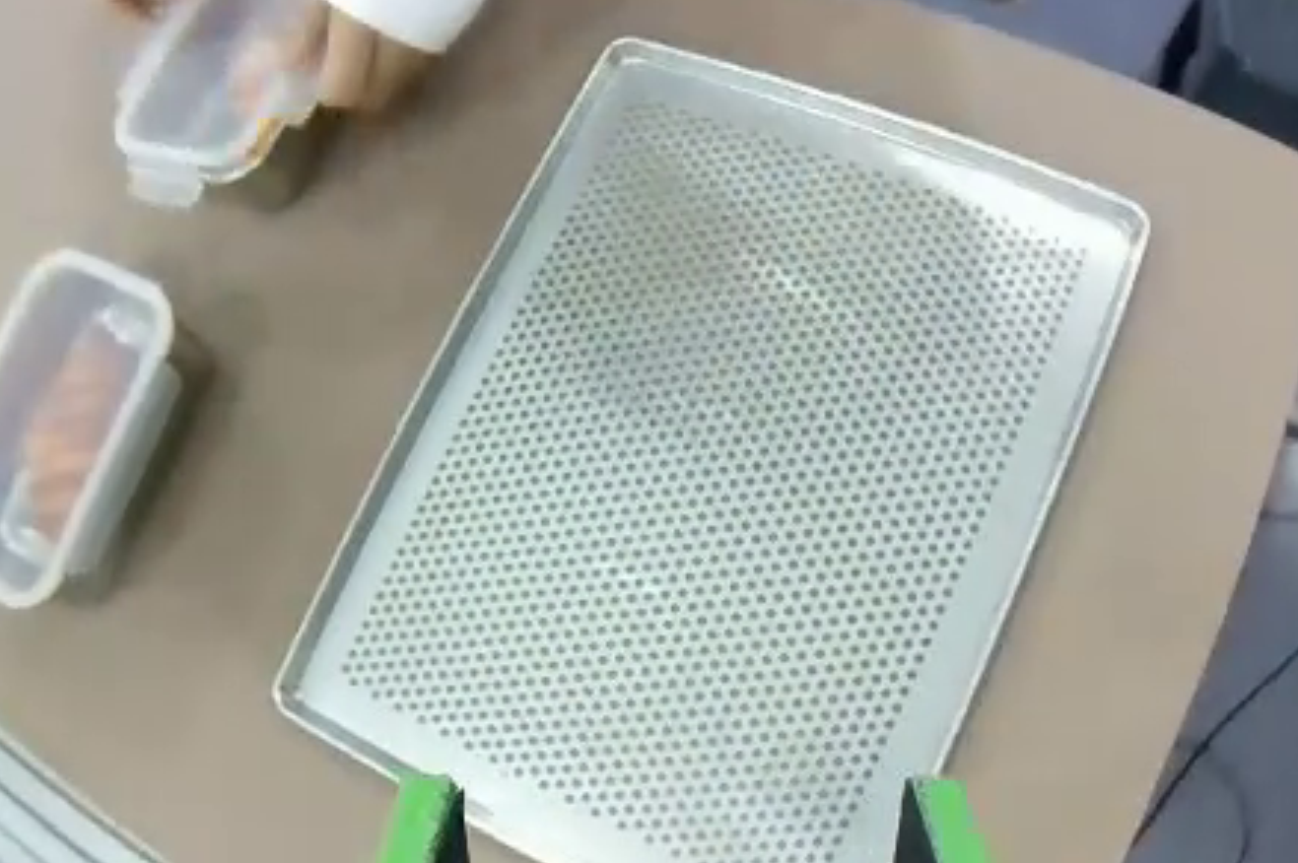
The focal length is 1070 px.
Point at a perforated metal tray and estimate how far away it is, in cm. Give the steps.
Pixel: (731, 500)
Edge pixels: (440, 347), (1006, 617)
Apparent span = sqrt((1006 - 440)^2 + (617 - 347)^2) = 627 px
Physical span ≈ 31.0 cm
Depth = focal length * physical span / apparent span = 1070 * 31.0 / 627 = 52.9 cm
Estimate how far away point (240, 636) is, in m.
0.533
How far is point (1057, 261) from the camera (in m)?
0.502
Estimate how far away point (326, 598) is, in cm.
52.1
